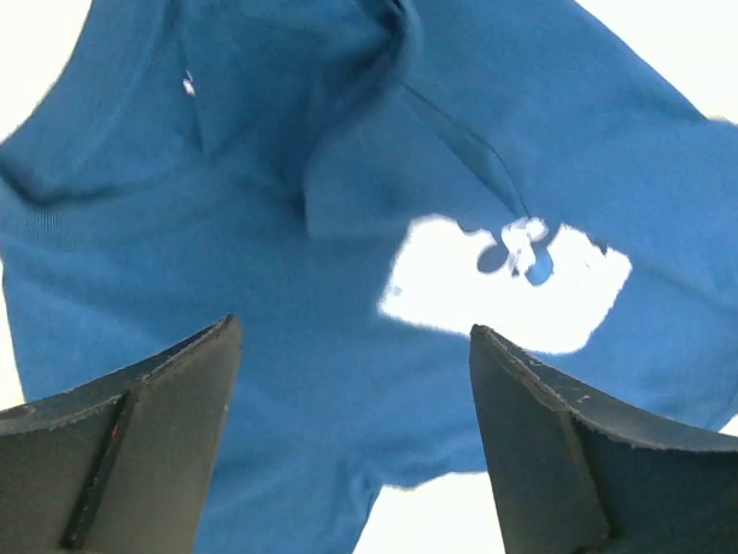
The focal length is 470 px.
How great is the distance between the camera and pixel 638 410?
0.08m

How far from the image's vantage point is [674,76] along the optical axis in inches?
11.16

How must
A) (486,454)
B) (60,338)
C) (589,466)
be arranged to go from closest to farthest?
1. (589,466)
2. (486,454)
3. (60,338)

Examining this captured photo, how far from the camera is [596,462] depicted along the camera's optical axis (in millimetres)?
65

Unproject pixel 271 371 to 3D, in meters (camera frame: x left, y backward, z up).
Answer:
(0.055, -0.265, -0.053)

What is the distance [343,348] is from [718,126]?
11.05 inches

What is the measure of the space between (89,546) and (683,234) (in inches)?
14.84

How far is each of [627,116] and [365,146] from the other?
0.529 feet

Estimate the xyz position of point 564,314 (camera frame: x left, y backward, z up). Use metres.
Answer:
(-0.139, -0.332, -0.026)

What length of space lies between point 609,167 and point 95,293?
11.36 inches

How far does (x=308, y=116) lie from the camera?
0.22 m

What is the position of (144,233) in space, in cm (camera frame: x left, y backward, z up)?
(10.1, -21.2, 2.0)

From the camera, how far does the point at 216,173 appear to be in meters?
0.21

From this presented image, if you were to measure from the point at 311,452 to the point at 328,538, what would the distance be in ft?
0.30

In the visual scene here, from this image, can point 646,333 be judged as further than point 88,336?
Yes

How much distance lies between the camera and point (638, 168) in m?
0.29

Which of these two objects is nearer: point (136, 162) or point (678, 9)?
point (136, 162)

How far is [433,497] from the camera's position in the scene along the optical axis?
372mm

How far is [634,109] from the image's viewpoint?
0.892ft

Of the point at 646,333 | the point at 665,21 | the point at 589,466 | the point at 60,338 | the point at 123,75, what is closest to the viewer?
the point at 589,466

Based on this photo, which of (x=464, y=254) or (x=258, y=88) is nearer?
(x=258, y=88)

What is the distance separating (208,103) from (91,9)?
5.1 cm

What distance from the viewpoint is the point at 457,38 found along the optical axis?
222 mm
